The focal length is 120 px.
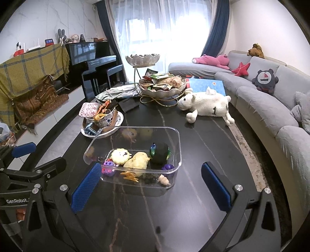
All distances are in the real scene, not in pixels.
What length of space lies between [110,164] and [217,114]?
511 mm

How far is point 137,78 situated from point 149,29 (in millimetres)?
1284

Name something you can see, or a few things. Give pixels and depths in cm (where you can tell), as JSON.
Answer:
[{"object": "white plush sheep", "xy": [205, 106], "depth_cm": 51.0}, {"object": "clear plastic bin", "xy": [177, 139]}, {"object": "dark table", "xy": [203, 136], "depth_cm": 43.2}, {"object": "white plate", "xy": [120, 121], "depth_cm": 51.5}, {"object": "yellow chick", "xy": [138, 160], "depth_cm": 29.8}, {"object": "two-tier snack bowl", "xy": [162, 87], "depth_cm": 57.1}]

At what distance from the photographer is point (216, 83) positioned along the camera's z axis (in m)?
0.641

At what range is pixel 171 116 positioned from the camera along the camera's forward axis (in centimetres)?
55.5

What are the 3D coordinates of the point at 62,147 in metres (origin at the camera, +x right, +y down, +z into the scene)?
(-0.968, 0.231, 1.008)

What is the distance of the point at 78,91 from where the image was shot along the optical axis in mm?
1435

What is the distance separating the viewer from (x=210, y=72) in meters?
1.604

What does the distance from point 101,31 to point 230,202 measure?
327.0 cm

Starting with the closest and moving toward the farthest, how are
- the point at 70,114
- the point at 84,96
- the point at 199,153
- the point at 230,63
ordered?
1. the point at 199,153
2. the point at 70,114
3. the point at 84,96
4. the point at 230,63

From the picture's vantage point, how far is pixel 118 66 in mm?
2192

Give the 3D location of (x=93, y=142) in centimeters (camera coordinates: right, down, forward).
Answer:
(-16.2, 4.6, 30.3)

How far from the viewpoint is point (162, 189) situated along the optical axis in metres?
0.278

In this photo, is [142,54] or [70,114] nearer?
[142,54]

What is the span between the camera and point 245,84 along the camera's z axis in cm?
103.0

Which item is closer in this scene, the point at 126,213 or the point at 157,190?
the point at 126,213

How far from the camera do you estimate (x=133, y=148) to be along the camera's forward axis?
403 millimetres

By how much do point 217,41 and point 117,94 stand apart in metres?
2.677
